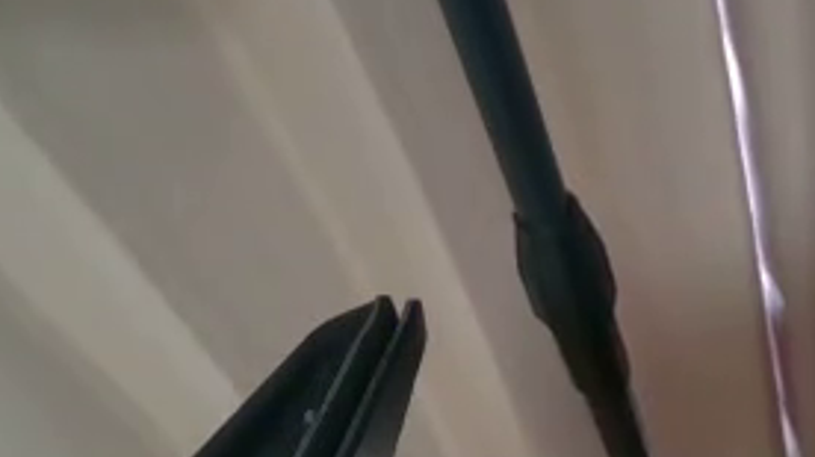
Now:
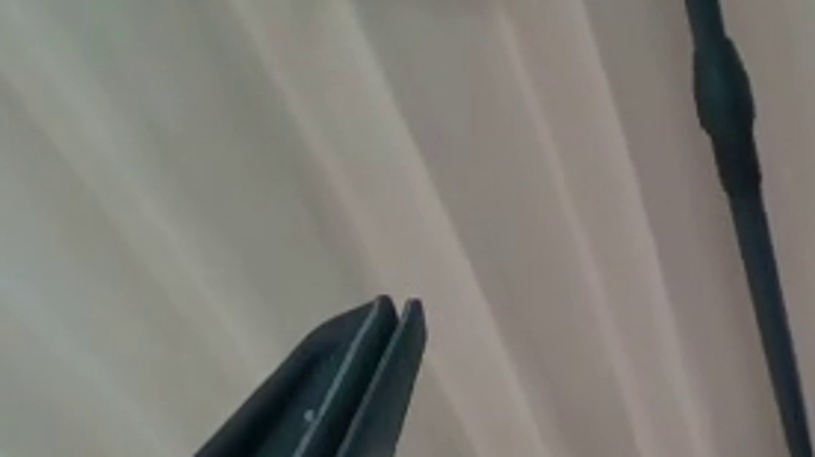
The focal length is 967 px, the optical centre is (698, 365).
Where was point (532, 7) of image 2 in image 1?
[264, 60]
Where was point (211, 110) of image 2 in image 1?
out of view
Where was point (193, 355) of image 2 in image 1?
out of view
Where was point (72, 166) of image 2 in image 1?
out of view
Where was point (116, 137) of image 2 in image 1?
out of view
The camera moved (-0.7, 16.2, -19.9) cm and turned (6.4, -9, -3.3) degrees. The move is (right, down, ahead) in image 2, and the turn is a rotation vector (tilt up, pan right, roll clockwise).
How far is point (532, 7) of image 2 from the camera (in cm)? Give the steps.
Match in image 1: (264, 60)
Lens distortion: small
With the camera's turn undone = (264, 60) rotated by (-6.4, 9, 3.3) degrees = (459, 170)
Parallax in y = 170 - 7 = 163 px
Pixels from centre = 170 - 365 = -195 px
Depth = (focal length * move down - pixels from centre * move ahead) / parallax = (967 * 16.2 - (-195) * (-19.9)) / 163 = (15665.4 - 3880.5) / 163 = 11784.9 / 163 = 72.3 cm
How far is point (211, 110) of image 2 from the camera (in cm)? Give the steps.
Match in image 1: out of view, so can't triangulate
Depth by eye: about 74.2 cm
